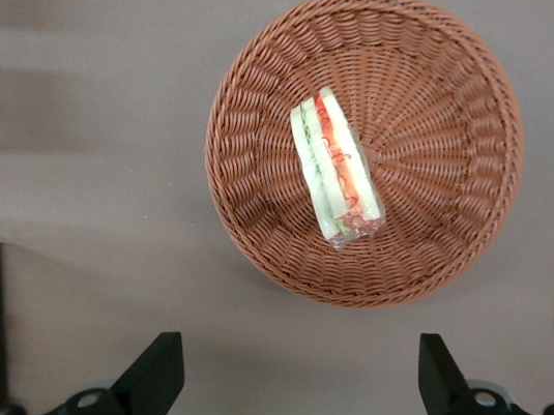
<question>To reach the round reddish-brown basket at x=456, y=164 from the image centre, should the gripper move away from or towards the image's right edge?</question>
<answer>Towards.</answer>
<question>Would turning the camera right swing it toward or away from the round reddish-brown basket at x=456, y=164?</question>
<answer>Toward.</answer>
